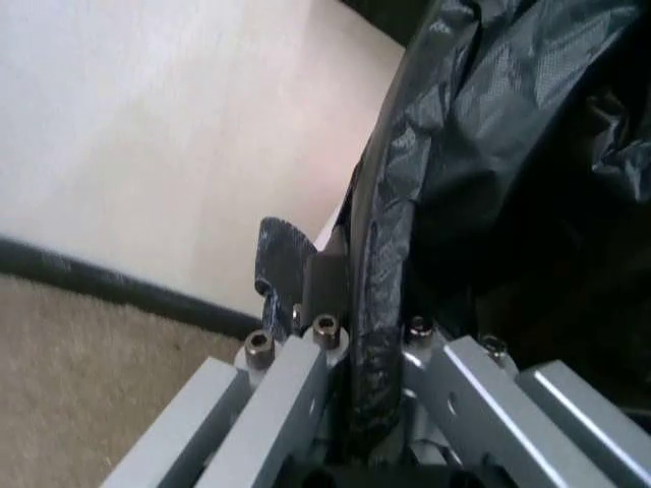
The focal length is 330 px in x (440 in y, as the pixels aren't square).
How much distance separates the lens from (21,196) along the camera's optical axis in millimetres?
355

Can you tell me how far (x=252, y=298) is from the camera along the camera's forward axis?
18.34 inches

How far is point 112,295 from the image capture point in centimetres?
44.6

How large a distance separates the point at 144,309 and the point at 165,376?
0.079m

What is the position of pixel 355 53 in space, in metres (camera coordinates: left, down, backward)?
(-0.025, -0.113, -0.258)

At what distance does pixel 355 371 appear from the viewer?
90 millimetres

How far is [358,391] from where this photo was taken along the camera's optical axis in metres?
0.089

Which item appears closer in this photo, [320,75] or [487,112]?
[487,112]

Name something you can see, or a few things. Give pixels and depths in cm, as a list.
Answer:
- bag [487, 131]: 10.9 cm

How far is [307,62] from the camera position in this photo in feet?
0.863

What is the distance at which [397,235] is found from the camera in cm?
8.8

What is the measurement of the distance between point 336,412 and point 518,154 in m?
0.086

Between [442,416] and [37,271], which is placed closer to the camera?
[442,416]

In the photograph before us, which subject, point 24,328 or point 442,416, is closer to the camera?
point 442,416

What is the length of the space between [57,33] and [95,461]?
1.091ft

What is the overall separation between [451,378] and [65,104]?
1.160 ft

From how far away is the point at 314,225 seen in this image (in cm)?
37.3

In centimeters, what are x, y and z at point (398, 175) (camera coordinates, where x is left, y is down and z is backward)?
(-2.0, -1.4, -8.8)
